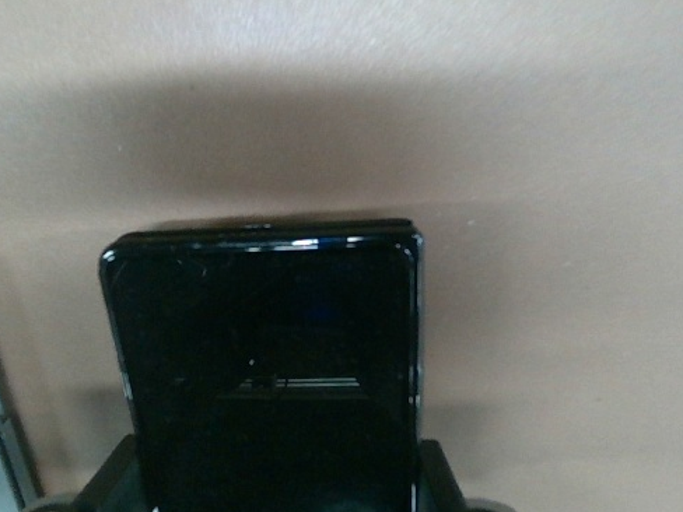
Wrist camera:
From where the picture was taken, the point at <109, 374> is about 15 cm away.
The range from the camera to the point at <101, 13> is 12 cm.
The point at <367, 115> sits 13 cm from the camera.
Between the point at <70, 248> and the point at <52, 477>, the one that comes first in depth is the point at <70, 248>.
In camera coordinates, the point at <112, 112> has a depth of 13 cm.
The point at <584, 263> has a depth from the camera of 15 cm.
